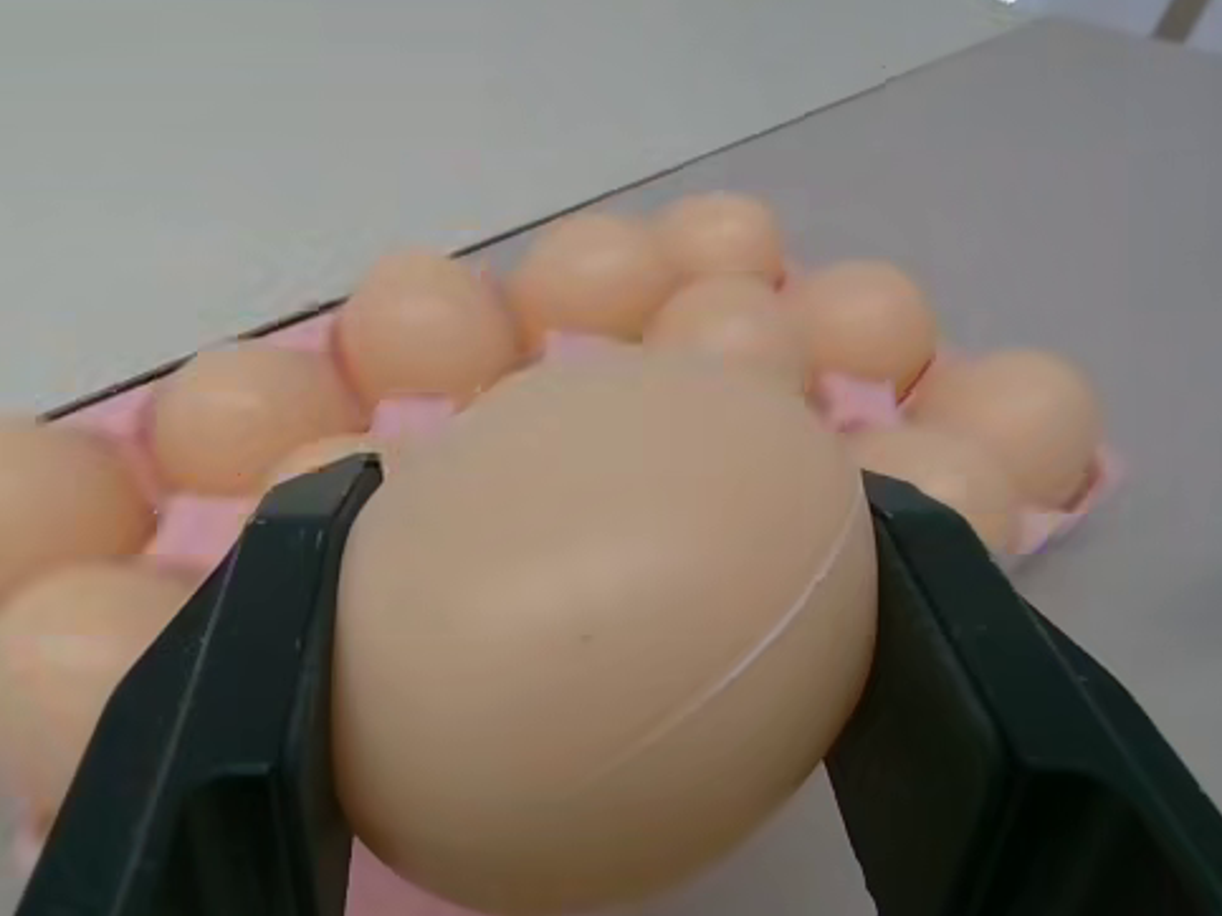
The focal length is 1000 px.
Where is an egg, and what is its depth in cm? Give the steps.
Position in the image: (608, 611)
Opposite edges: (337, 635), (871, 635)
Apparent span = 871 - 337 = 534 px
Physical span ≈ 3.9 cm
Depth = focal length * physical span / apparent span = 1000 * 3.9 / 534 = 7.3 cm
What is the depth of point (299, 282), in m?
0.295
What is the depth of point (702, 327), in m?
0.217
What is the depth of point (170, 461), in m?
0.187
